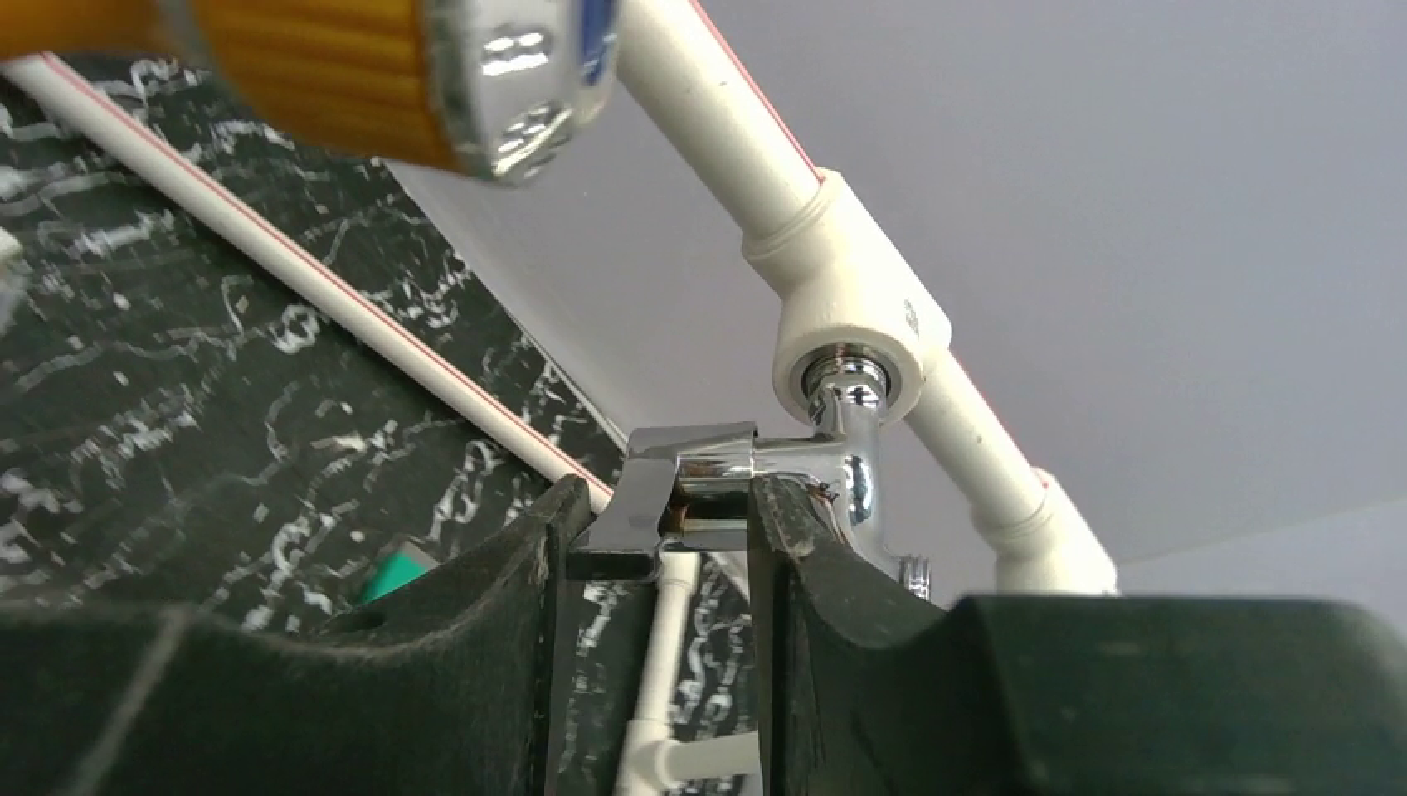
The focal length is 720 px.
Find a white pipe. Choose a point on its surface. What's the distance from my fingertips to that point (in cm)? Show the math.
Where the fingertips would meet: pixel (666, 490), depth ≈ 14.9 cm
White pipe: pixel (686, 78), depth ≈ 16.5 cm
Ahead = object depth - fingertip depth = 16.5 - 14.9 = 1.6 cm
Right of the fingertips ≈ 0.4 cm
Down from the fingertips ≈ -9.3 cm
Total distance = √(ahead² + right² + down²) = √(1.6² + 0.4² + (-9.3)²) = 9.4 cm
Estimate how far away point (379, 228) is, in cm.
57.6
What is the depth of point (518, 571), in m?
0.09
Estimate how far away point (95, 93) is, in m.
0.42
